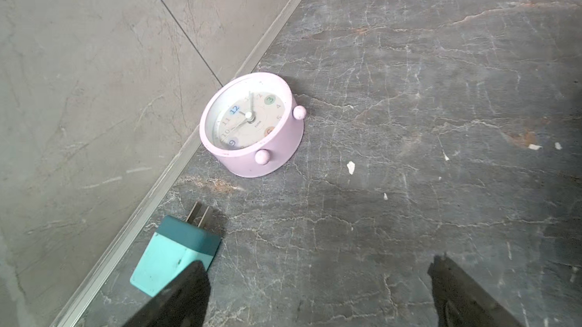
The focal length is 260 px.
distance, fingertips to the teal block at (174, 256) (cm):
13.3
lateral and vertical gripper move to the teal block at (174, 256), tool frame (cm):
left 10.0, down 6.4
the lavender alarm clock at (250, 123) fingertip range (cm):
16.0
